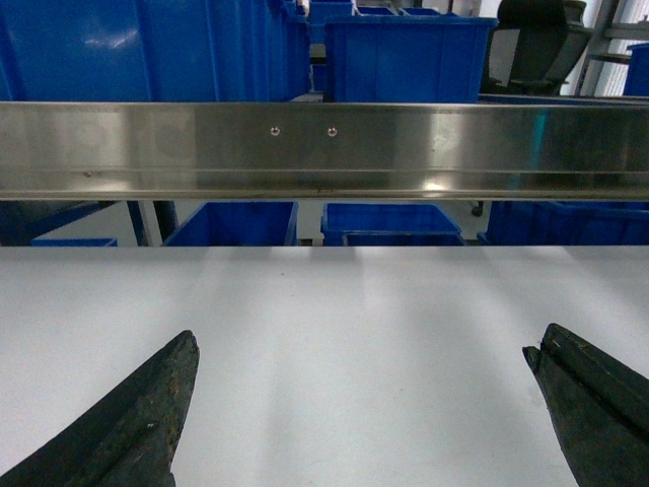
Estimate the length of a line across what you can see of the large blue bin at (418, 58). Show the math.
Actual size ≈ 31.6 cm
Endpoints: (328, 58), (484, 58)
Size in pixels = 484 - 328 = 156 px
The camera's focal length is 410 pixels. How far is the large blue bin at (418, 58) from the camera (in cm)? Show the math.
Distance = focal length · actual size / size in pixels = 410 · 31.6 / 156 = 83.1 cm
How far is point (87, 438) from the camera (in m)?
0.066
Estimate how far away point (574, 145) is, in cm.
43.5
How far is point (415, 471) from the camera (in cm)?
27.2
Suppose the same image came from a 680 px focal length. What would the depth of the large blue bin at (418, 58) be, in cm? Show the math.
Distance = focal length · actual size / size in pixels = 680 · 31.6 / 156 = 137.7 cm
